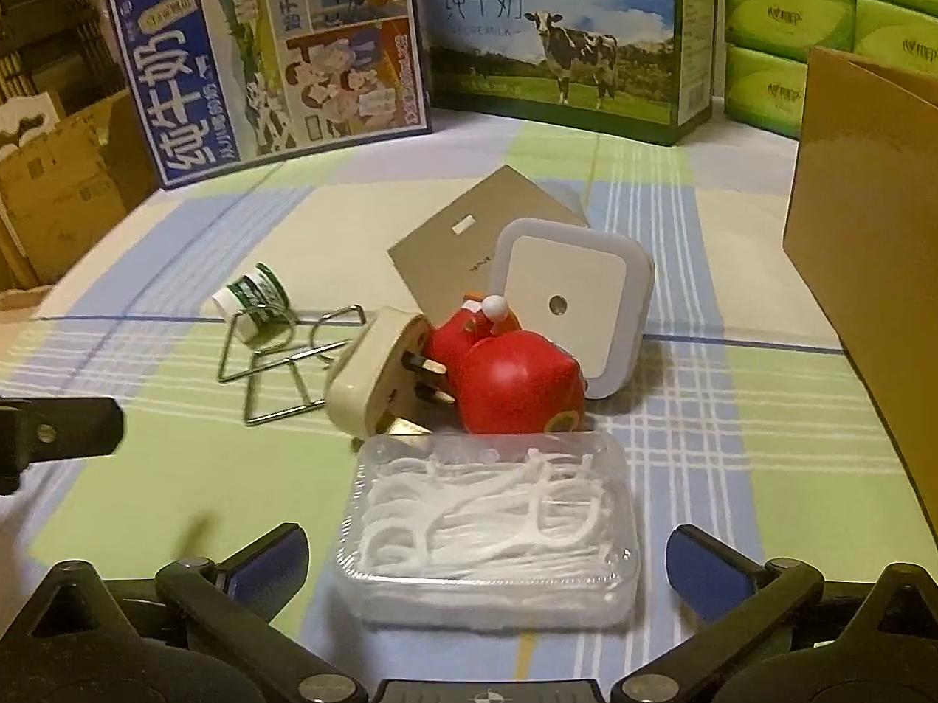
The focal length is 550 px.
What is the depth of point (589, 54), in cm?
39.5
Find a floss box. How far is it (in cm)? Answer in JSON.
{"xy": [392, 588], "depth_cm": 14.4}
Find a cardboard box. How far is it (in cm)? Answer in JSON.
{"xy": [933, 228], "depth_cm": 14.2}
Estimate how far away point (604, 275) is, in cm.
20.0
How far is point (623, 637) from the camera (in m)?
0.149
